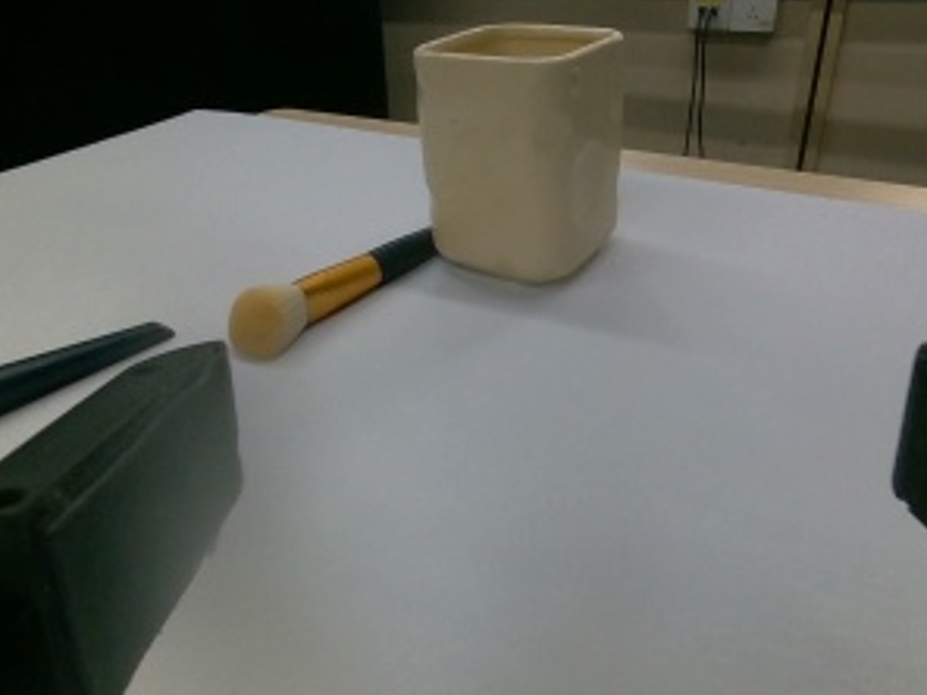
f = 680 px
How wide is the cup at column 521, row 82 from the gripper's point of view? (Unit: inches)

3.7

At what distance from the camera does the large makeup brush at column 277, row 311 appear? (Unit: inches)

11.4

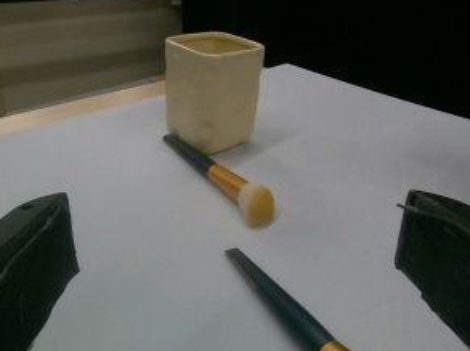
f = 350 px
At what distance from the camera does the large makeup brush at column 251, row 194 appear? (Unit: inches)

11.3

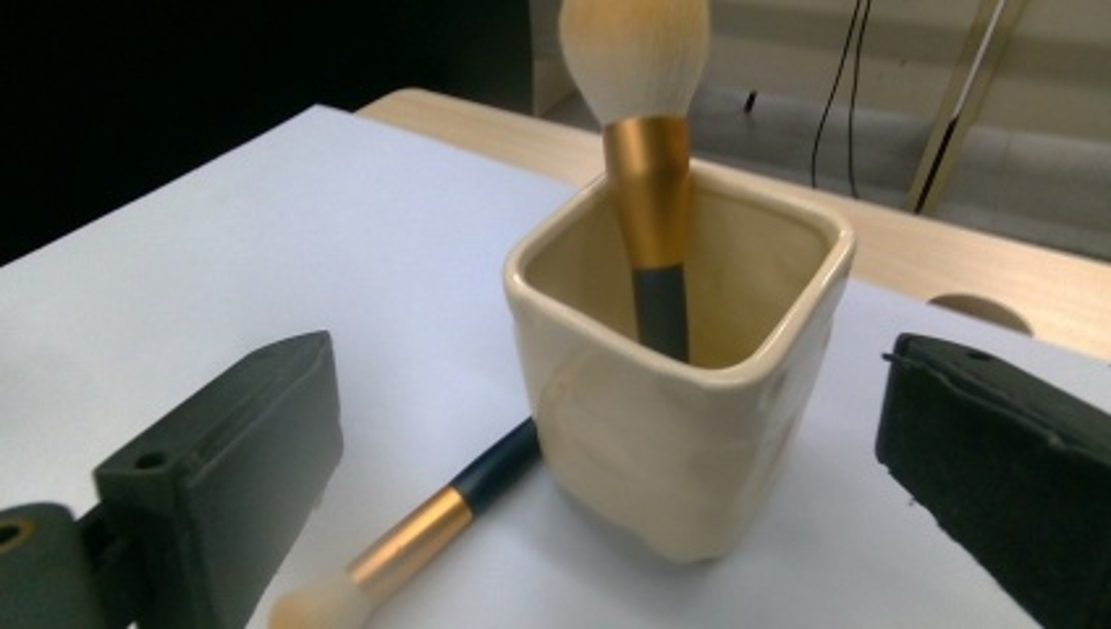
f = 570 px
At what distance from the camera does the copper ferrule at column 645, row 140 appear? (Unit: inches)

6.6

